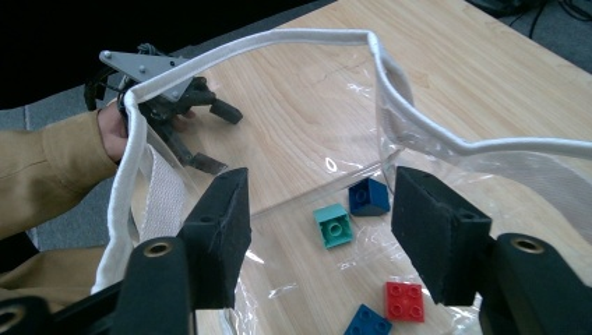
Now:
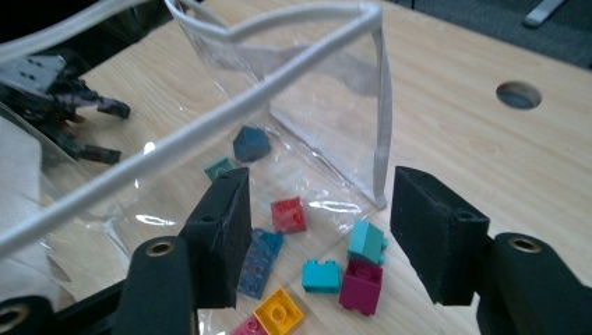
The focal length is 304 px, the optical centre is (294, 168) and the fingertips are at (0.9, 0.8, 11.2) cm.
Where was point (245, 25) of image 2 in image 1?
[489, 143]
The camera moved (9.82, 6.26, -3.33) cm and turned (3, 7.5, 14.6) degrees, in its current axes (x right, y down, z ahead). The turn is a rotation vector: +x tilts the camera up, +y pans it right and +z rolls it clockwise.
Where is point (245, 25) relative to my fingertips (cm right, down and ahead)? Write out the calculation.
Match in image 1: (489, 143)
Lens distortion: small
Corrected for the turn = (489, 143) rotated by (-3, -7.5, -14.6) degrees = (427, 120)
Parallax in x = 427 - 245 = 182 px
Pixels from centre = 427 - 294 = 133 px
Depth = (focal length * move right - pixels from centre * move ahead) / parallax = (304 * 9.82 - 133 * (-3.33)) / 182 = (2985.28 - (-442.89)) / 182 = 3428.17 / 182 = 18.8 cm
Right of the camera = (x - centre x) * depth / focal length = (245 - 294) * 18.8 / 304 = -3.0 cm
Down from the camera = (y - centre y) * depth / focal length = (25 - 168) * 18.8 / 304 = -8.8 cm
From the fingertips = (right, down, depth) - fingertips = (-3.0, -8.8, 18.8) - (0.9, 0.8, 11.2) = (-3.9, -9.6, 7.6) cm
Between the fingers? no
